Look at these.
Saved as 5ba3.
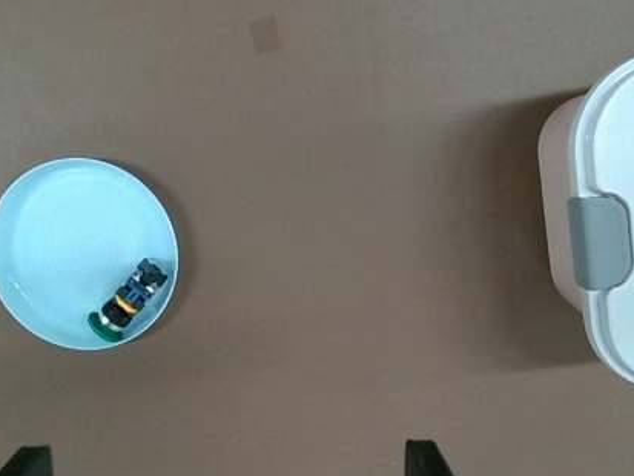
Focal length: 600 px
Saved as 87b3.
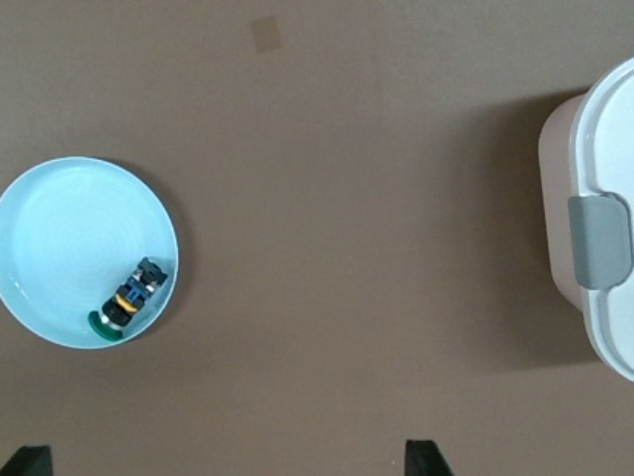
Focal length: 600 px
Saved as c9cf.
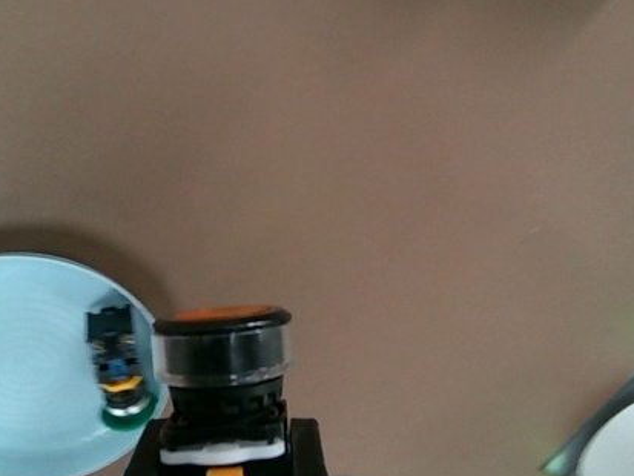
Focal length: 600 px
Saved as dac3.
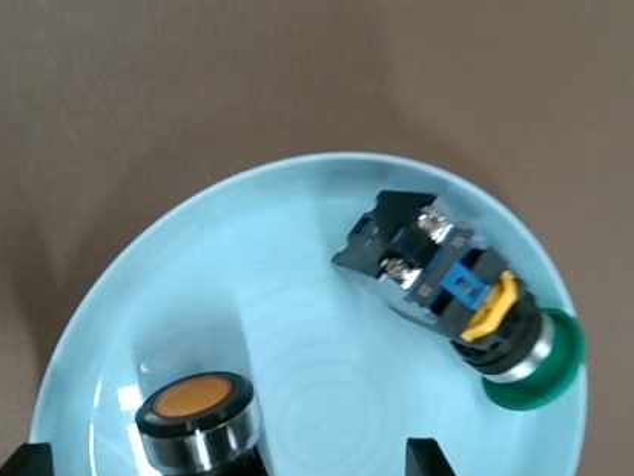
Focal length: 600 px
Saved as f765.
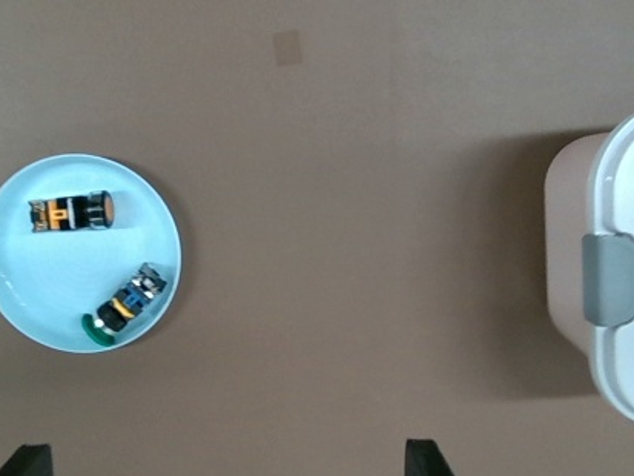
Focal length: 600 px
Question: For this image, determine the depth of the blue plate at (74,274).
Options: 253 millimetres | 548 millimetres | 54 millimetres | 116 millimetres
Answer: 548 millimetres

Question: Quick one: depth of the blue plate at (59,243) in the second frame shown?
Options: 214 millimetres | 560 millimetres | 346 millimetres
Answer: 560 millimetres

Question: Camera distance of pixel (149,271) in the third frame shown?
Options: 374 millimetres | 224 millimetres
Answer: 374 millimetres

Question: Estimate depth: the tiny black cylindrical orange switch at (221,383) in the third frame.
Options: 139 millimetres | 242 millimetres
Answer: 139 millimetres

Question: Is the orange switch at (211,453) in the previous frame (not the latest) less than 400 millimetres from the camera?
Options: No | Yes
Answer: Yes

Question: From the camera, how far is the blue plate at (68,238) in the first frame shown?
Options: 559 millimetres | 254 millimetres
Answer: 559 millimetres

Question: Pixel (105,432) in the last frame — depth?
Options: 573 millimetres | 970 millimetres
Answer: 573 millimetres

